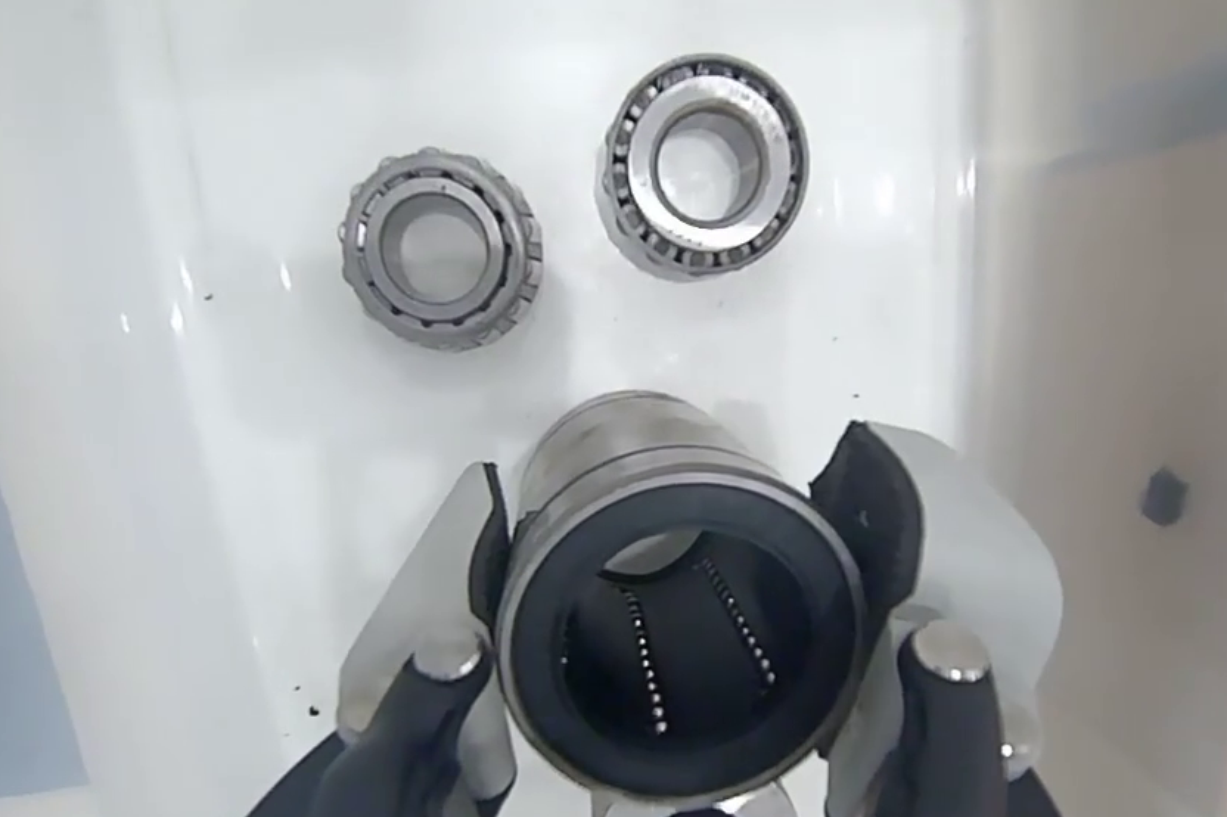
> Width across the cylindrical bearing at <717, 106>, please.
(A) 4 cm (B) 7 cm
A
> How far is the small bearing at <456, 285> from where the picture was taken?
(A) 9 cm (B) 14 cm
B
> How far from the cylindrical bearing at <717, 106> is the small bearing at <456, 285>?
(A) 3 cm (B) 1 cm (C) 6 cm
C
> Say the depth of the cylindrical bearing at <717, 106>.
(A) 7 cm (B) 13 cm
B
